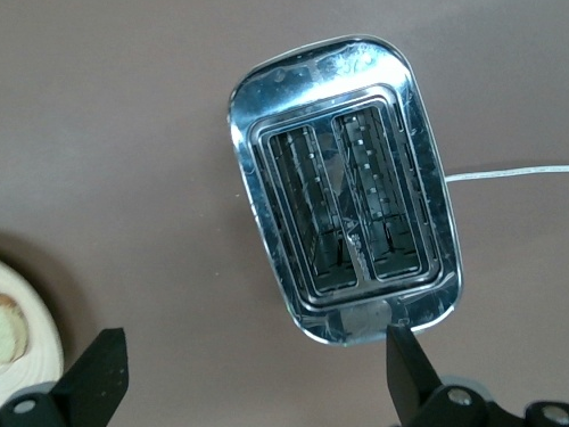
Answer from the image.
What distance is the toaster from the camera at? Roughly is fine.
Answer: 35 centimeters
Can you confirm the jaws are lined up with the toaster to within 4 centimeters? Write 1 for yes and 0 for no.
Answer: 0
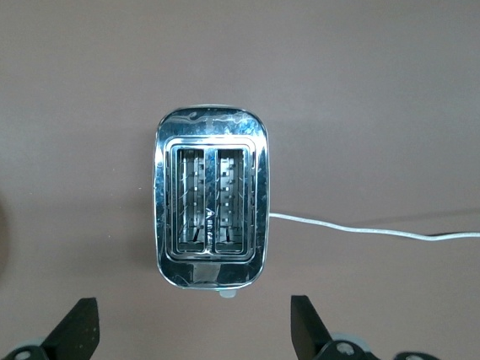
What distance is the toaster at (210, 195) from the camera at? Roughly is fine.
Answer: 44 centimeters
